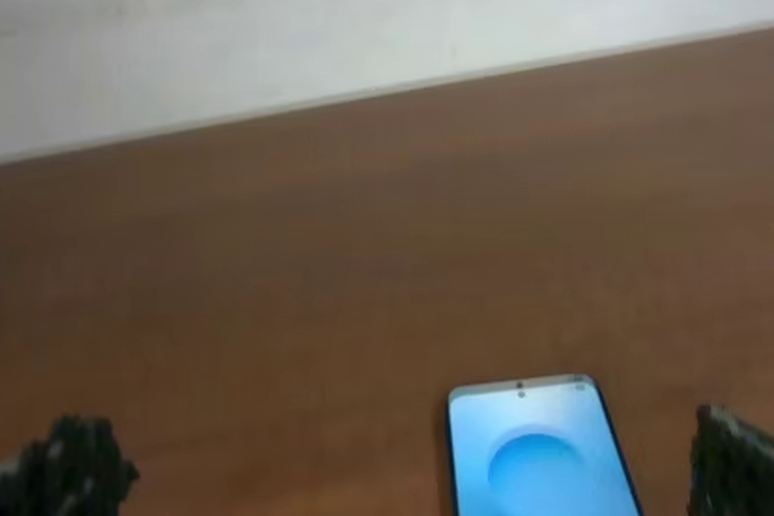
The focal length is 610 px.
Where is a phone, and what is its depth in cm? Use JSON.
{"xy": [548, 513], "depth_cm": 24.9}
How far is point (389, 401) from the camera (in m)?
0.31
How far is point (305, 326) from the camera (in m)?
0.36
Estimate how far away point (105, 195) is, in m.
0.52
